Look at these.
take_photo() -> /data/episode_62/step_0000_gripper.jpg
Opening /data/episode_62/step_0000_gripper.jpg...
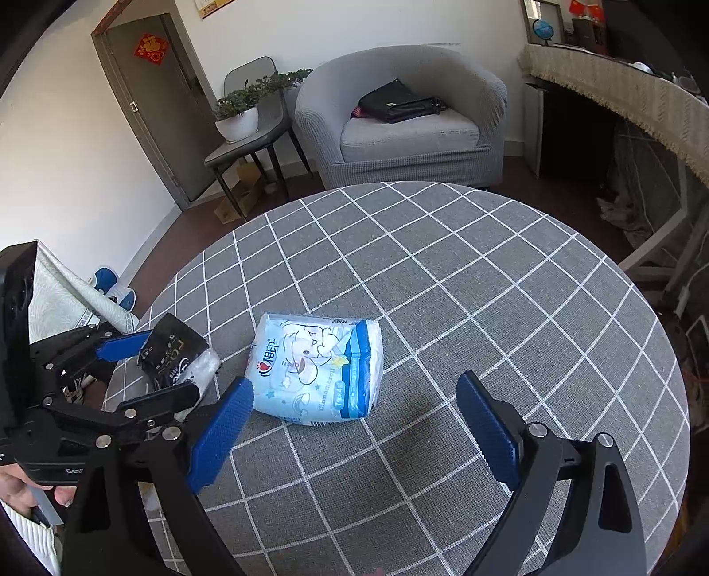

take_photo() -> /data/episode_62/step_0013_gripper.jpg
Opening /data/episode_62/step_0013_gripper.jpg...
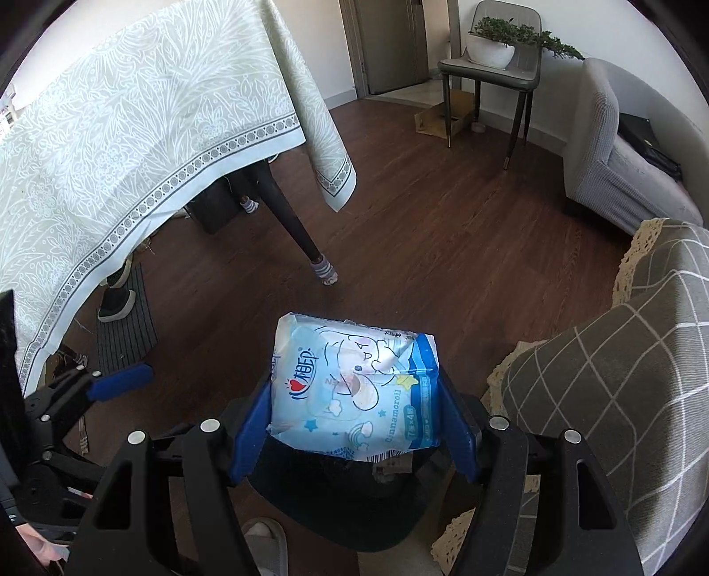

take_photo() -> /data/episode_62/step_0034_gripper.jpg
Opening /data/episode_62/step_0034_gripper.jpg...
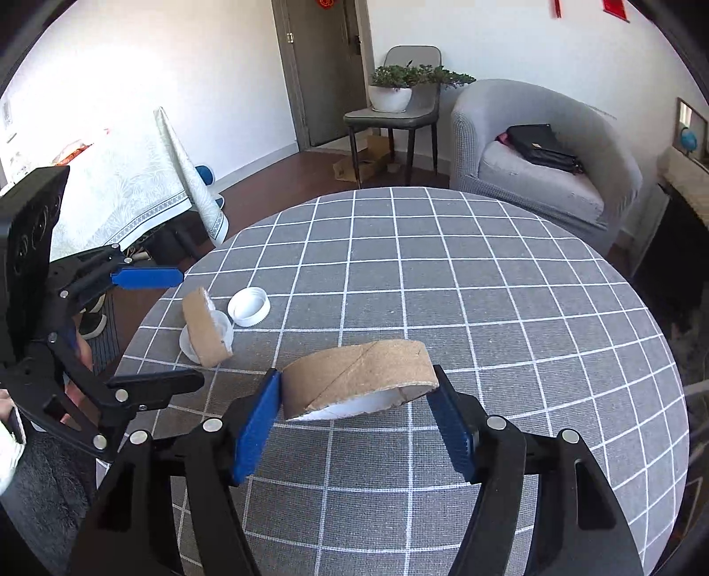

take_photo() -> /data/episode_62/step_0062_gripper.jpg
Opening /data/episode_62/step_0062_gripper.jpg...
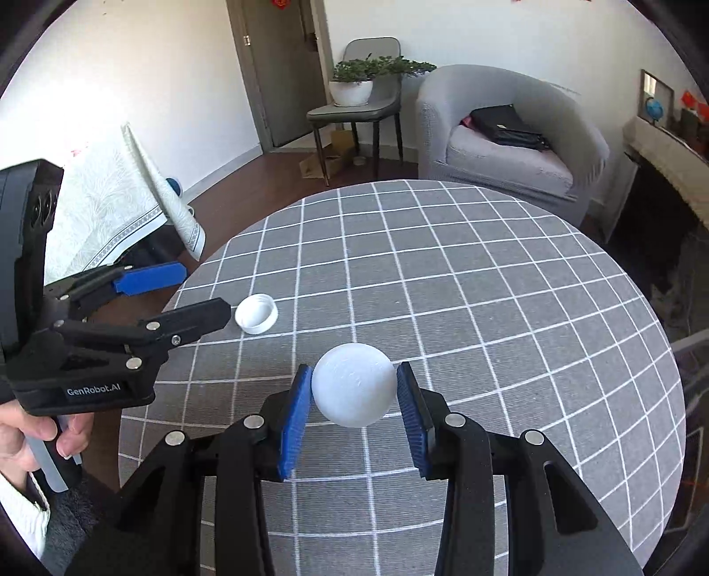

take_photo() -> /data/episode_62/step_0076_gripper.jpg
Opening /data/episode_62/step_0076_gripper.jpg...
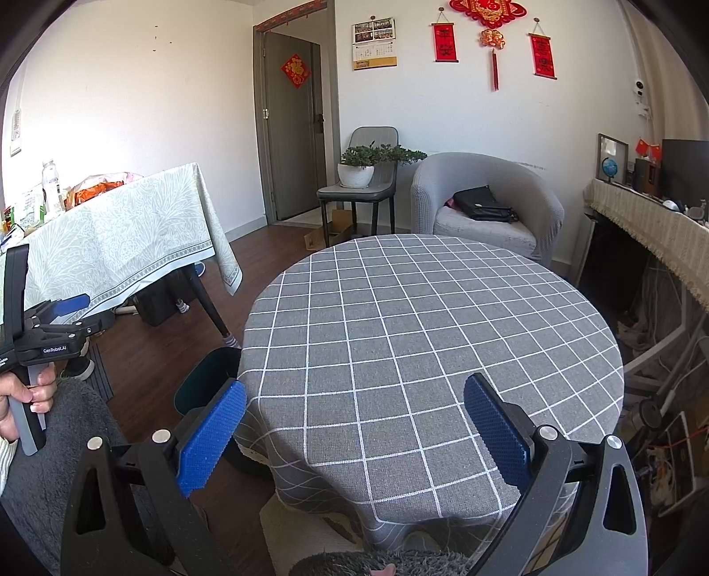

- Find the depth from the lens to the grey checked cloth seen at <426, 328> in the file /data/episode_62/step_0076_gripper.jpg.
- Estimated at 0.28m.
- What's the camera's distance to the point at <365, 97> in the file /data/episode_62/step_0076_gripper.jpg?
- Somewhere near 1.49m.
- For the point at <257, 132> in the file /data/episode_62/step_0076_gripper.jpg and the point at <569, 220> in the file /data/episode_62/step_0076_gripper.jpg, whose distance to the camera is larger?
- The more distant is the point at <257, 132> in the file /data/episode_62/step_0076_gripper.jpg.
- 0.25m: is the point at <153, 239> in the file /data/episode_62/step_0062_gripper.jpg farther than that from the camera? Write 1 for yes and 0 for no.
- 1
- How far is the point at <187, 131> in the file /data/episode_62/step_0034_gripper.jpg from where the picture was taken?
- It's 1.34m away.
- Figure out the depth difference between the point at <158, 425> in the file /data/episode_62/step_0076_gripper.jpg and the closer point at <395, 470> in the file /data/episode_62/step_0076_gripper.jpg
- by 0.52m
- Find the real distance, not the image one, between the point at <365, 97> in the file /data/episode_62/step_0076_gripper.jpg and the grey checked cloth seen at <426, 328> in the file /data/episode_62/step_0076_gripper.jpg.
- Approximately 1.85m.
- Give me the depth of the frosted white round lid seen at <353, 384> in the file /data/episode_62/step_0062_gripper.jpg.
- About 0.11m from the camera.
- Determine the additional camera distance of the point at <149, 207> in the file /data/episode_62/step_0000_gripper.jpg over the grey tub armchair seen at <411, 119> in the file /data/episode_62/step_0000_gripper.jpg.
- My estimate is 0.80m.
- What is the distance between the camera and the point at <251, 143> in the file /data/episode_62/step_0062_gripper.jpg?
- Around 1.93m.
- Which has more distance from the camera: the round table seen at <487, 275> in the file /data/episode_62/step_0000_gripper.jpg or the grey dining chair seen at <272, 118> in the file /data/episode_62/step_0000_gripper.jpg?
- Looks like the grey dining chair.
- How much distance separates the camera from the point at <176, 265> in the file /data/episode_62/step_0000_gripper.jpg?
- Maybe 1.37m.
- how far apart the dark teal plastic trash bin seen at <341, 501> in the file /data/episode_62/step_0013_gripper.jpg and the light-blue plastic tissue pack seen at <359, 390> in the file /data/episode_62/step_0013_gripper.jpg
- Close to 0.41m.
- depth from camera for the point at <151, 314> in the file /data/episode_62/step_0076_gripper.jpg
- About 1.12m.
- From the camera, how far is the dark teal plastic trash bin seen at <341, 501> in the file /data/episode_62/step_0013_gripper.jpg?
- I'd say 0.36m.
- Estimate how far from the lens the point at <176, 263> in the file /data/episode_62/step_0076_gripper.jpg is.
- Depth: 0.65m.
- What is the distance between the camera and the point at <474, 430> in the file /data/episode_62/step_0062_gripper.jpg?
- The point at <474, 430> in the file /data/episode_62/step_0062_gripper.jpg sits about 0.06m away.
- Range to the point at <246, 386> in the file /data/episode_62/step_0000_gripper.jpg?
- Depth: 0.11m.
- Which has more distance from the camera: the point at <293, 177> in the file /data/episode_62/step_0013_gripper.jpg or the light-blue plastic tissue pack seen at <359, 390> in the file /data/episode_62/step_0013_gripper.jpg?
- That would be the point at <293, 177> in the file /data/episode_62/step_0013_gripper.jpg.
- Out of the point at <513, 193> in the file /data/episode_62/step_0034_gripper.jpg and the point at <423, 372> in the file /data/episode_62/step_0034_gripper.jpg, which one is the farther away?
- The point at <513, 193> in the file /data/episode_62/step_0034_gripper.jpg is farther.
